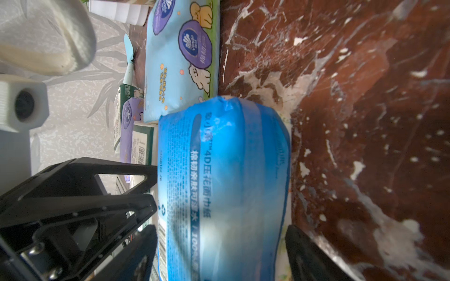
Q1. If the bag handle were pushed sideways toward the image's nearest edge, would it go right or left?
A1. Left.

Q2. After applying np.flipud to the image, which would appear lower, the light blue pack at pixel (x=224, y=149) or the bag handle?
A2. The bag handle.

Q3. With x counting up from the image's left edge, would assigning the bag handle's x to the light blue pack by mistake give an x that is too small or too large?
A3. Too small.

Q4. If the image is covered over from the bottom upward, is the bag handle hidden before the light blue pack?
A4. No.

